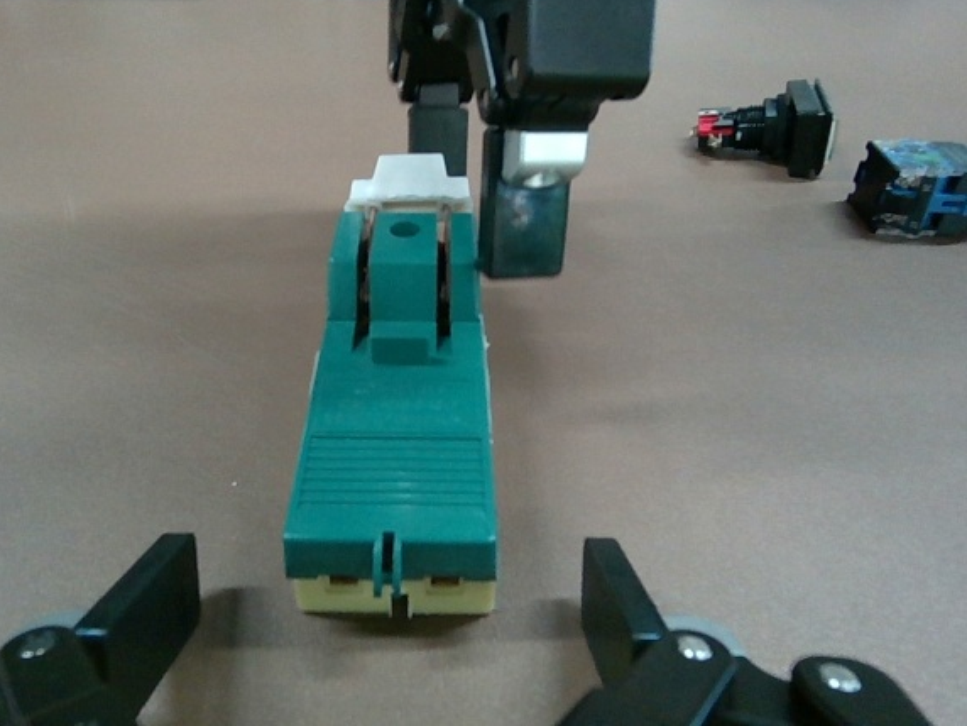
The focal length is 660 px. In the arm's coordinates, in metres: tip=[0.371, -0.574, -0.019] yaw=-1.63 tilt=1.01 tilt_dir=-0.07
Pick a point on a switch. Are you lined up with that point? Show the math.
Switch: pixel (391, 439)
Where the gripper would land if lowered straight down: (390, 575)
Offset right in the picture ≈ 0.000 m
Offset up in the picture ≈ 0.010 m
Picture right, in the arm's axes = (cos(yaw), sin(yaw)) = (cos(-1.63), sin(-1.63)) = (-0.059, -0.998)
Picture up, in the arm's axes = (-sin(yaw), cos(yaw)) = (0.998, -0.059)
Move = offset right × picture right + offset up × picture up = 0.000 × (-0.059, -0.998) + 0.010 × (0.998, -0.059) = (0.010, -0.001) m
Goal = tip + move = (0.371, -0.574) + (0.010, -0.001) = (0.381, -0.575) m
Distance to move = √(0.010² + (-0.001)²) = 0.010 m
Lined up (within 0.02 m)? 0.010 < 0.02, so yes
